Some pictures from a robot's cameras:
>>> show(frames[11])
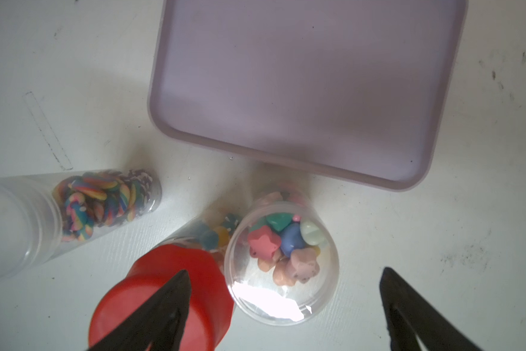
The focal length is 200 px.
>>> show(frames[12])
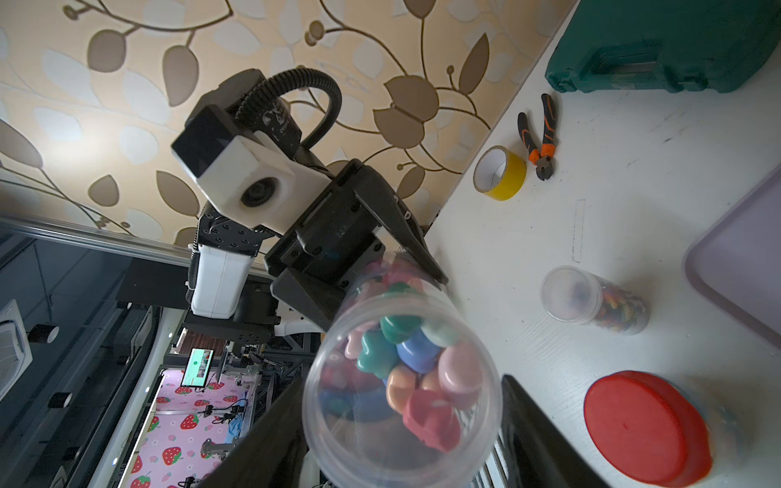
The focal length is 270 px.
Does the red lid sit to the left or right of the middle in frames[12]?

right

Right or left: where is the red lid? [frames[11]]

left

